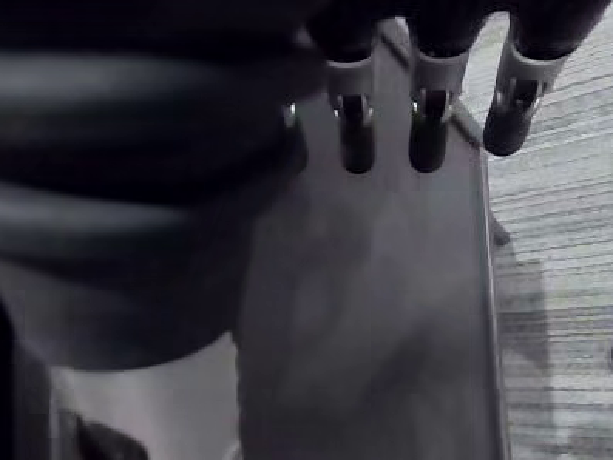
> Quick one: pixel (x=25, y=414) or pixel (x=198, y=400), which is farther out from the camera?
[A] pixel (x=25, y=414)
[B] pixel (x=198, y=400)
A
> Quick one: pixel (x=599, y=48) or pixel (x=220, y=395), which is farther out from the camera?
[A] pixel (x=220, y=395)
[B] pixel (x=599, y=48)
B
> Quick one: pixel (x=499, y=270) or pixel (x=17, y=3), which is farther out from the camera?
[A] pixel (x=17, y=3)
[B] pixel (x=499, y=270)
B
